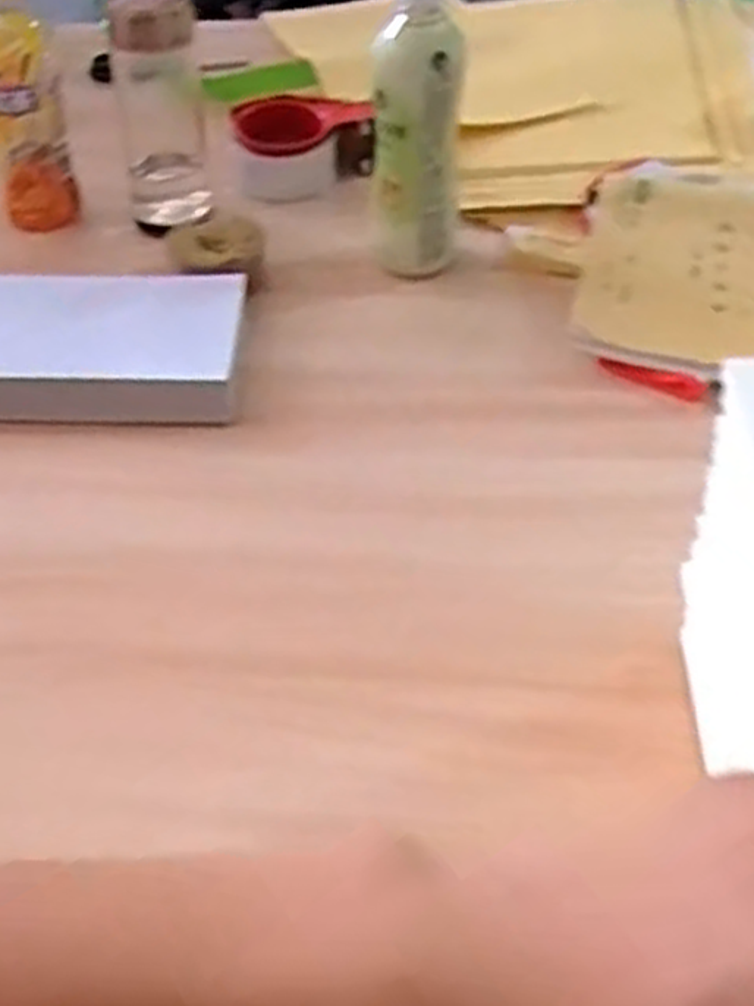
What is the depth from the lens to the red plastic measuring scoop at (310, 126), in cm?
97.0
